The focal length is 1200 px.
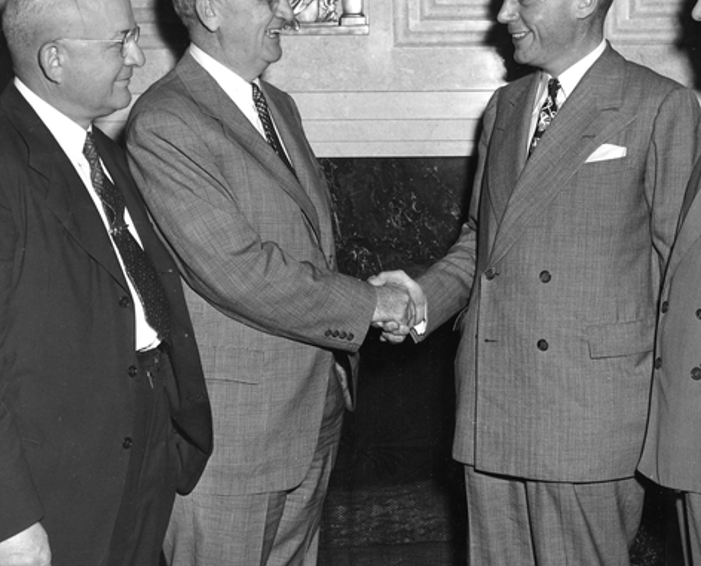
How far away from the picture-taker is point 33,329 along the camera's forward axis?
2194 millimetres

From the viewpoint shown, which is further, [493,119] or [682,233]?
[493,119]

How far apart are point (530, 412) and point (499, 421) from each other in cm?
8

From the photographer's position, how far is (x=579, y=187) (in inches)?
101

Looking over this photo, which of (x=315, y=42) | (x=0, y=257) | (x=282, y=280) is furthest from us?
(x=315, y=42)

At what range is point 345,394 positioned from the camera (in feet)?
9.36

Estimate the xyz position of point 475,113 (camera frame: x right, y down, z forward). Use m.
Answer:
(0.35, -0.47, 3.35)

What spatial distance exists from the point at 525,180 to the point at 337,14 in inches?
38.1

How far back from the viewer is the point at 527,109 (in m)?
2.73

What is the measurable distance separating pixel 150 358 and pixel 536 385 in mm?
819

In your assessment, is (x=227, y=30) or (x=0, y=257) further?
(x=227, y=30)

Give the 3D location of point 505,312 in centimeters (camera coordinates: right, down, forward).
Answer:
(34, 7, 263)

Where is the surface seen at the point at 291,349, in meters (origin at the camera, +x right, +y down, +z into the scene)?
(-0.13, 0.15, 2.64)

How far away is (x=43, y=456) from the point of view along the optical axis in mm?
2214

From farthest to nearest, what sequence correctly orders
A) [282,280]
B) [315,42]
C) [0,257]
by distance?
[315,42] > [282,280] > [0,257]

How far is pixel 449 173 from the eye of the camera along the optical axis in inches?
135

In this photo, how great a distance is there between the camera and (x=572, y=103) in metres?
2.60

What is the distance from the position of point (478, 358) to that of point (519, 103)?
599 mm

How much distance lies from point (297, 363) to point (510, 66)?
1.17 meters

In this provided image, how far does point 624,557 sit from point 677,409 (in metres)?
0.45

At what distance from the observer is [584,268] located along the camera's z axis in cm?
255

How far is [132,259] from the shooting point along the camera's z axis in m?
2.40
